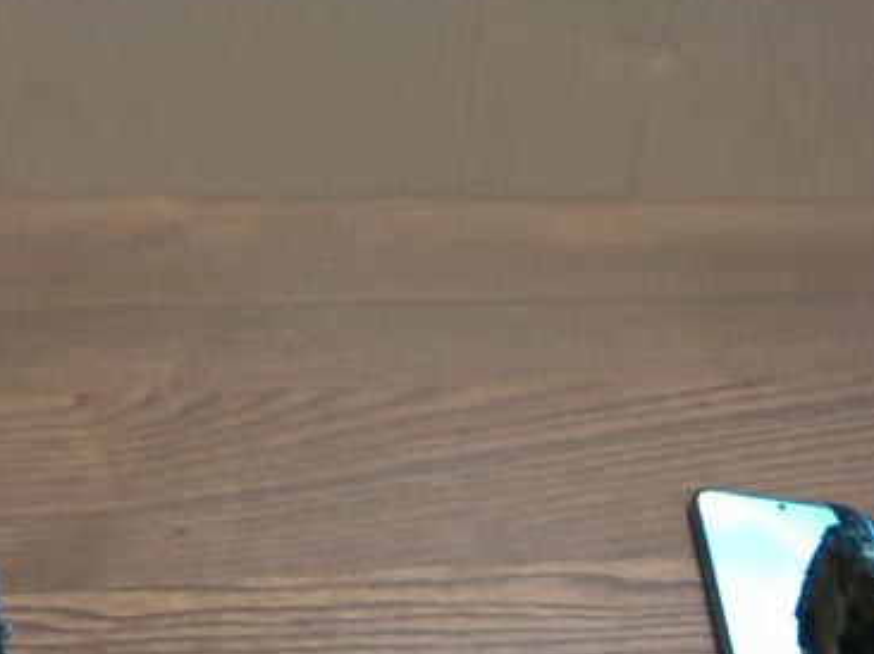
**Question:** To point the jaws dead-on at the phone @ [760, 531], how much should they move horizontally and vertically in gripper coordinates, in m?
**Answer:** 0.161 m right / 0.155 m down

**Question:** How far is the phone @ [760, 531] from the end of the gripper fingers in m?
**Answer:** about 0.285 m

